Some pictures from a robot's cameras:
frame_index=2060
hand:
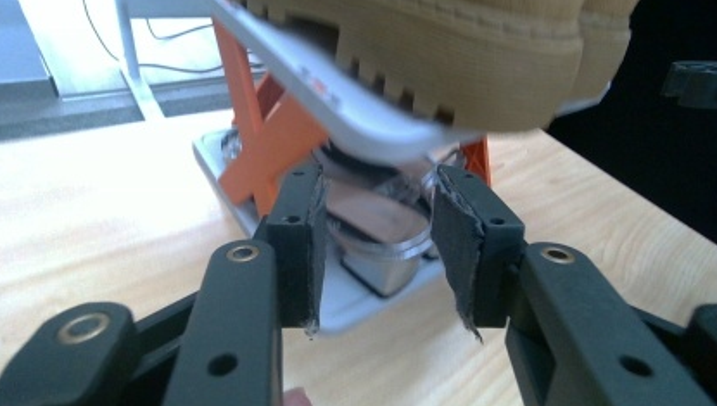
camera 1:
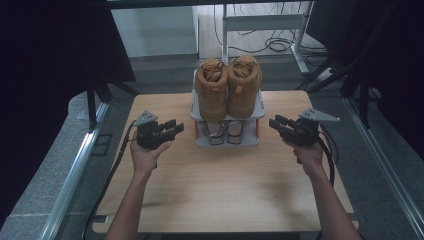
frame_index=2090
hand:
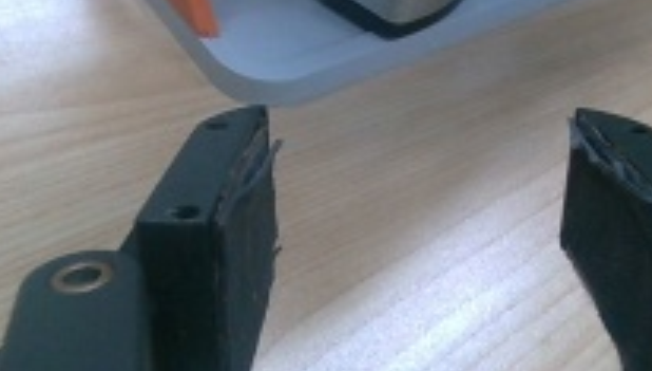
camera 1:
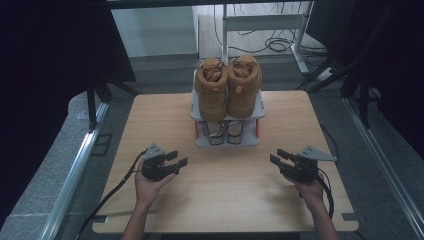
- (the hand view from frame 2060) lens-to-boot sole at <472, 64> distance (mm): 145
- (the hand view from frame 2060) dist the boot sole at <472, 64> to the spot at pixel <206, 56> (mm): 1992
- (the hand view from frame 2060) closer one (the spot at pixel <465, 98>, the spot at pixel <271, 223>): spot at pixel <271, 223>
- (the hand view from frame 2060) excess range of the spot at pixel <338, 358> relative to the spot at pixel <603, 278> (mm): 192
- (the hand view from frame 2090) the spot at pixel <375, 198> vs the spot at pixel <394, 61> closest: spot at pixel <375, 198>
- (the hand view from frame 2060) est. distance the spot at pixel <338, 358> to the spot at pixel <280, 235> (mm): 207
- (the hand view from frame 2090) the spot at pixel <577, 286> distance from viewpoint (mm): 205
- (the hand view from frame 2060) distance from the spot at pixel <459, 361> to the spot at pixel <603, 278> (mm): 237
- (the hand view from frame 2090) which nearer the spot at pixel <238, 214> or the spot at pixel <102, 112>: spot at pixel <238, 214>
